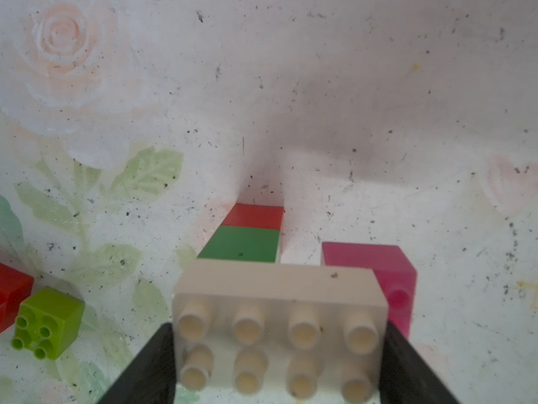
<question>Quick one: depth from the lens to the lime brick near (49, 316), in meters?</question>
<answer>approx. 0.194 meters</answer>
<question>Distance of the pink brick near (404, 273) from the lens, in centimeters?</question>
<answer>approx. 11.3 centimeters</answer>
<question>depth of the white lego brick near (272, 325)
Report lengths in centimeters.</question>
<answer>approx. 8.4 centimeters</answer>
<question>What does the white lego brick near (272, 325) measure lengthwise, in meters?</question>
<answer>approx. 0.059 meters</answer>
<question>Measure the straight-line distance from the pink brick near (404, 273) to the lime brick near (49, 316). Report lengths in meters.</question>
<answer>approx. 0.224 meters</answer>
